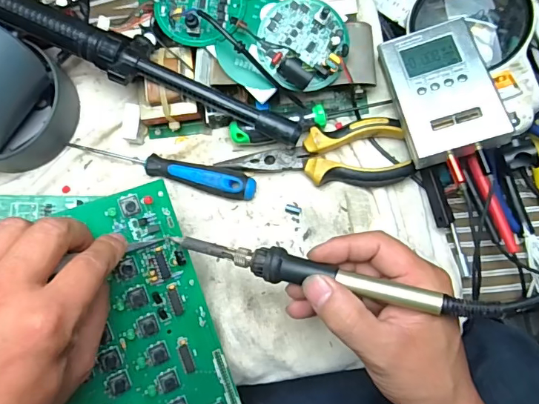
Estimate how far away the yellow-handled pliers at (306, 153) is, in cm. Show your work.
Edge pixels: (219, 165), (405, 136)
Physical size across the line of sight ≈ 15.2 cm
Size in pixels = √((405 - 219)² + (165 - 136)²) = 188 px
Focal length ≈ 440 px
Depth = focal length × physical size / size in pixels = 440 × 15.2 / 188 = 35.6 cm
